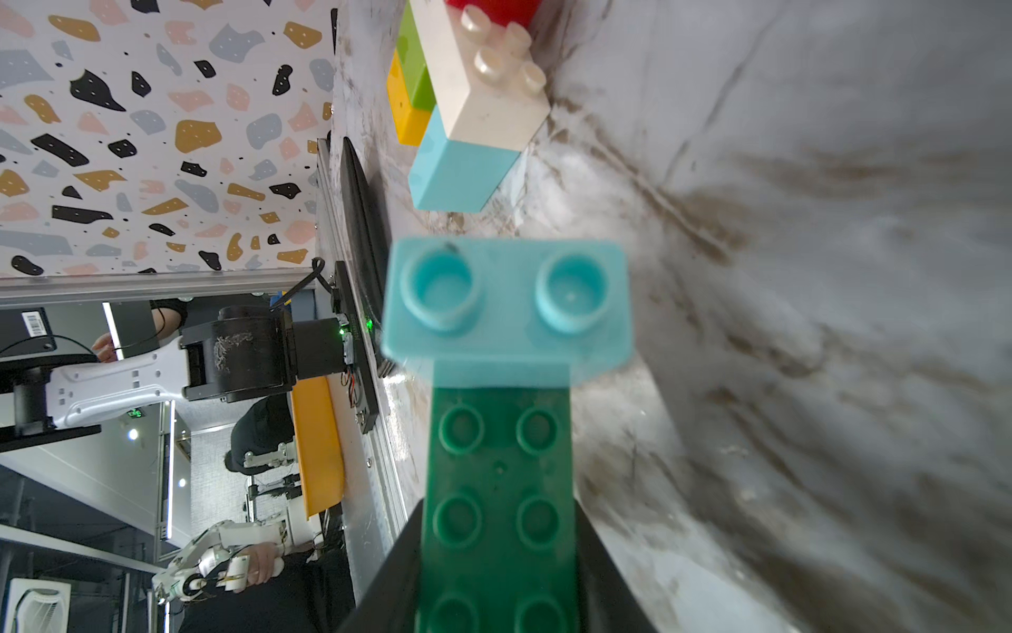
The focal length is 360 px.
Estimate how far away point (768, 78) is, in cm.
6.9
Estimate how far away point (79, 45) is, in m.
0.38
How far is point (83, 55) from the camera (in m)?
0.38
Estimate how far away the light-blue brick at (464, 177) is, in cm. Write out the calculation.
Physical size ≈ 3.3 cm
Opposite edges: (418, 151), (491, 193)
Size in the image = √((491 - 418)² + (193 - 151)²) = 84 px
Distance = focal length × physical size / size in the image = 360 × 3.3 / 84 = 14.1 cm
